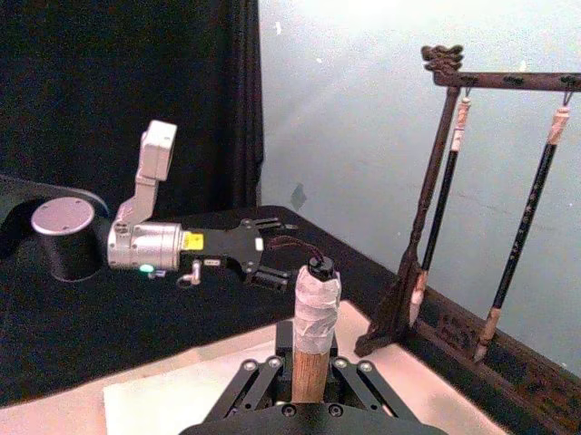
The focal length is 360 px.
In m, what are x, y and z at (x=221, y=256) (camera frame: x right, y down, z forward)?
(-0.078, 0.045, 0.417)

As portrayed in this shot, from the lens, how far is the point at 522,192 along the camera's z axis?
0.462 m

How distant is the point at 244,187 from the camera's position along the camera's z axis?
107.6 cm

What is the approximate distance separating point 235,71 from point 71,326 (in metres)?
0.752

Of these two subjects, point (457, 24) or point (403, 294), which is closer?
point (403, 294)

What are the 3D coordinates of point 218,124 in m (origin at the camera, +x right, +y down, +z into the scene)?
(-0.197, -0.262, 1.003)

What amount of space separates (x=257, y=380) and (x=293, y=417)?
3.0cm

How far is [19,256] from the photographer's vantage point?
650 mm

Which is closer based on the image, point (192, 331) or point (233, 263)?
point (233, 263)

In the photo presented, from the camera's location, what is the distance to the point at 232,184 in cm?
106.3

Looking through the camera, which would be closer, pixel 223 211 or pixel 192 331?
pixel 192 331

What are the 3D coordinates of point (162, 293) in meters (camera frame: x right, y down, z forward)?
(-0.201, 0.120, 0.566)

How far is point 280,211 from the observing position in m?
0.945

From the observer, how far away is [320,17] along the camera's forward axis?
746mm

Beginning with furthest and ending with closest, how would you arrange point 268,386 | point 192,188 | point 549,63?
point 192,188 > point 549,63 > point 268,386

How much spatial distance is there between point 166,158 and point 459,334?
0.350 meters

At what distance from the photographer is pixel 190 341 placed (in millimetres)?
469

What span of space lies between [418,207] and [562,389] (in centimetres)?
20.8

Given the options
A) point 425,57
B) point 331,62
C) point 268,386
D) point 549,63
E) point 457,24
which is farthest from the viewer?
point 331,62

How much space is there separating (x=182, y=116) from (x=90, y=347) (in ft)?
2.183

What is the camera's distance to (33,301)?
0.529 meters

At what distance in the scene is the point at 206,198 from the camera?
1.052m

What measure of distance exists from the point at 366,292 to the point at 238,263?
0.925 ft
